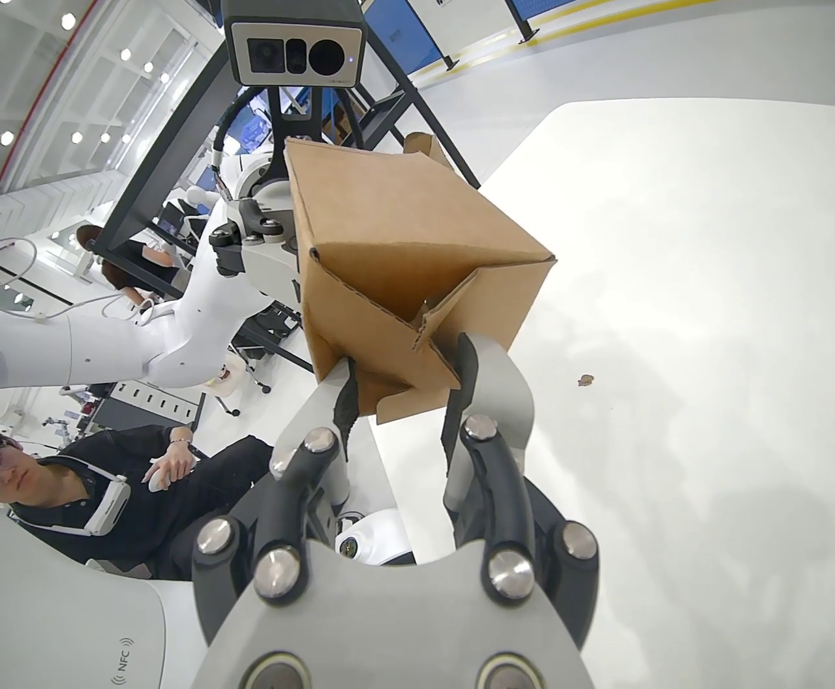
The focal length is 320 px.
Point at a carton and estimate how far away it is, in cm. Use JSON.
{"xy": [407, 259], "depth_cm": 10.1}
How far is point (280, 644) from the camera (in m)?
0.05
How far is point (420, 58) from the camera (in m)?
2.63
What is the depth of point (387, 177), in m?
0.13
